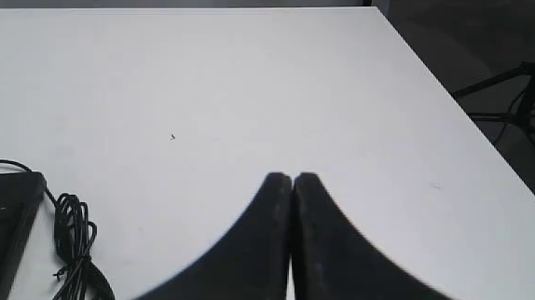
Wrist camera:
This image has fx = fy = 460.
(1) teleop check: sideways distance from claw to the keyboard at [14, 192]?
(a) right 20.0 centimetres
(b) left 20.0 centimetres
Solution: (b)
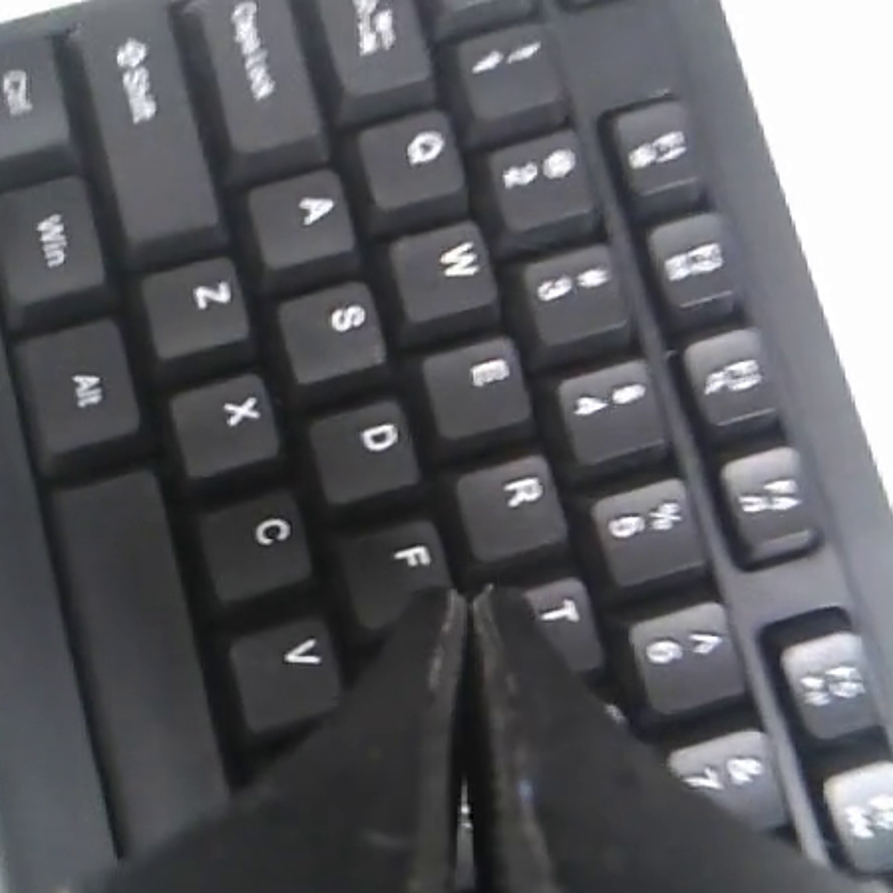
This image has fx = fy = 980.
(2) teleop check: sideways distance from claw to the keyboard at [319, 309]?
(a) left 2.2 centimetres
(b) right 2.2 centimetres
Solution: (a)
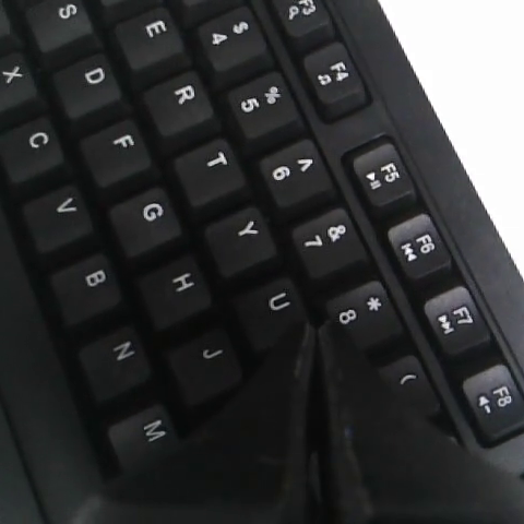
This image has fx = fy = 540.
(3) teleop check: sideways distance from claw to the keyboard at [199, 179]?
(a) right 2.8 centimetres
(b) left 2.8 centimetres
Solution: (b)
